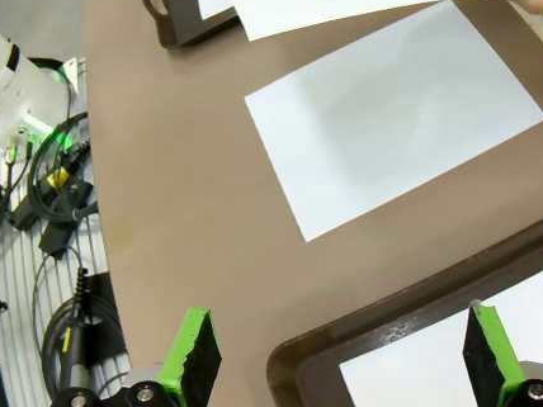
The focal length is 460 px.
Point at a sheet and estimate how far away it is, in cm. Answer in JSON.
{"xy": [416, 98], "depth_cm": 51.0}
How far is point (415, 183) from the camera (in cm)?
47.1
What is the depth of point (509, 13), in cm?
53.1
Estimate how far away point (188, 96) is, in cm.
58.0
